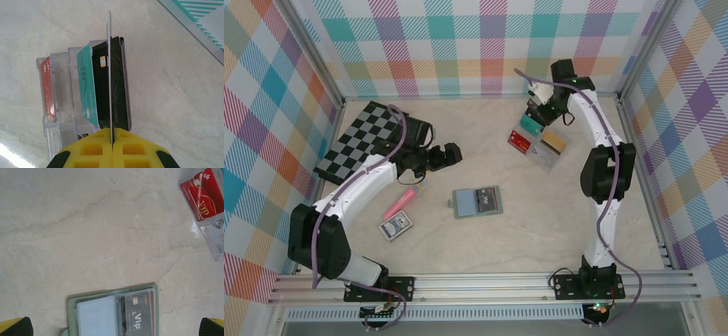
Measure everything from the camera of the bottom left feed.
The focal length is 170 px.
The red card at column 152, row 313 sideways from the fingers: how far (centimeters)? Format: JSON Use signs: + is right.
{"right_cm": 6.5}

Do you know how far the fingertips are from the dark VIP card at column 136, row 319 (centimeters)? Format: JSON
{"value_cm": 19.3}

What distance along the pointing axis separates the jaws from the red card at column 152, row 313 (centimeters)? Format: JSON
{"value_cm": 15.6}

